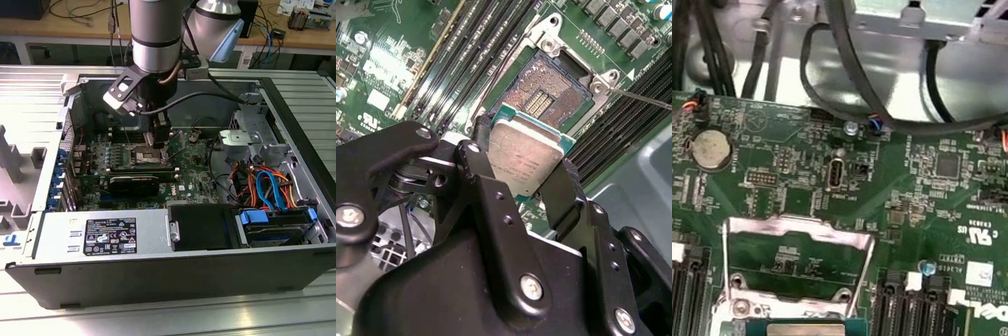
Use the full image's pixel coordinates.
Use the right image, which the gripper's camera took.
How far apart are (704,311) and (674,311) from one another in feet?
0.050

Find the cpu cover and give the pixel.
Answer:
(796,227)

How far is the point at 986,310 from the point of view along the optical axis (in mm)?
223

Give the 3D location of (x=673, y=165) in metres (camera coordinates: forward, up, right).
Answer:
(0.216, 0.002, -0.088)

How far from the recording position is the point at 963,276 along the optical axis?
0.735 feet

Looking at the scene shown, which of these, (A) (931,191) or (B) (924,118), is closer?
(A) (931,191)

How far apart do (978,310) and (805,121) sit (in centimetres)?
13.1

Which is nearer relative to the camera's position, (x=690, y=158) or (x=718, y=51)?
(x=690, y=158)

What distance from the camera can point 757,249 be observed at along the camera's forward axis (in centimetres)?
21.4

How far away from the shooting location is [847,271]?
218mm

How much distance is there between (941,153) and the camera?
0.232 m

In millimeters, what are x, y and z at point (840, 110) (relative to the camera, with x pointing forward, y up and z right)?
(239, 31, -1)

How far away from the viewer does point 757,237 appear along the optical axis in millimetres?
215

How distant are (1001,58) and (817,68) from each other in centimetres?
10.2

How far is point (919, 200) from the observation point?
0.227 m

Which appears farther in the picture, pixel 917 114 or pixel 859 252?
pixel 917 114

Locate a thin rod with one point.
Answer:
[725, 256]

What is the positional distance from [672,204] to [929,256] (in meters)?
0.136

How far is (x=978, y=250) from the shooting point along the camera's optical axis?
227mm
